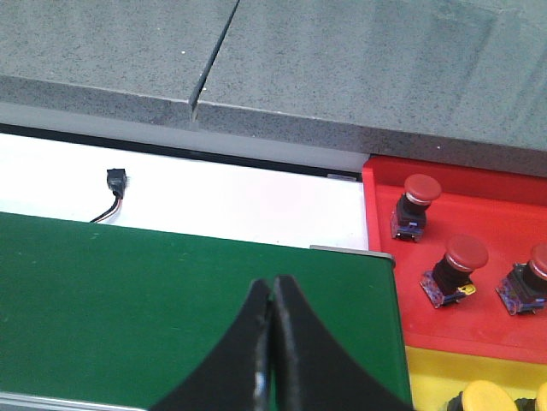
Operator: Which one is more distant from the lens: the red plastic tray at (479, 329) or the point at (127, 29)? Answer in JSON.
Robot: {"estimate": "point at (127, 29)"}
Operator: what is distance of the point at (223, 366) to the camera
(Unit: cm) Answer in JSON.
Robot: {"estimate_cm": 7.2}
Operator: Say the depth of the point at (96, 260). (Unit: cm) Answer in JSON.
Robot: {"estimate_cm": 35.4}
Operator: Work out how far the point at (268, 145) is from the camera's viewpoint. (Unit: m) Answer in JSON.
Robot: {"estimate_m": 0.538}
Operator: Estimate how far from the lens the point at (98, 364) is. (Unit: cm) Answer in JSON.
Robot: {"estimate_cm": 29.7}
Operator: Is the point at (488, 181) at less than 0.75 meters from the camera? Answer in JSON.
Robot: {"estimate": true}
